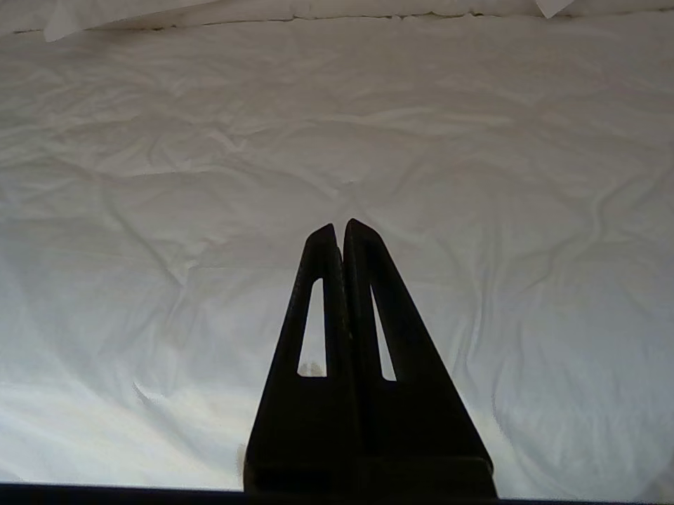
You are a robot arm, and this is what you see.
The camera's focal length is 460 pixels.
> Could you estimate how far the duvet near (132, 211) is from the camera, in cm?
About 53.1 cm
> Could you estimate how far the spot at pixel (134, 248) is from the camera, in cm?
About 48.4 cm
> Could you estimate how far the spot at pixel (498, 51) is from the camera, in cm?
About 93.4 cm
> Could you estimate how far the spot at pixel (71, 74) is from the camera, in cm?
About 82.3 cm
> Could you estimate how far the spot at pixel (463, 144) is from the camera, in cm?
About 66.0 cm
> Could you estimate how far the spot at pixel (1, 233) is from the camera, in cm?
About 49.2 cm
